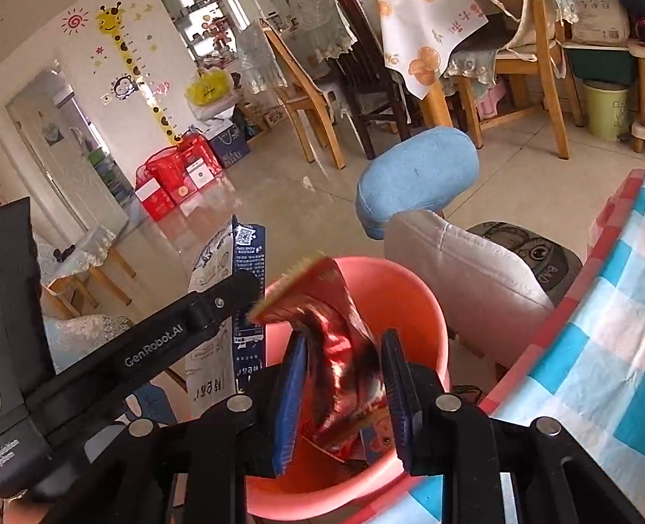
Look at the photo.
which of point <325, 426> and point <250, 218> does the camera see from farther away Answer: Point <250, 218>.
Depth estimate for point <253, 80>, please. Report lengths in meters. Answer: 1.63 meters.
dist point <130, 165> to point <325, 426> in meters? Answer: 3.22 meters.
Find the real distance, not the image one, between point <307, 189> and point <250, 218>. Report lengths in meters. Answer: 0.34 meters.
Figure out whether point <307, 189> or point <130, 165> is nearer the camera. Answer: Point <307, 189>.
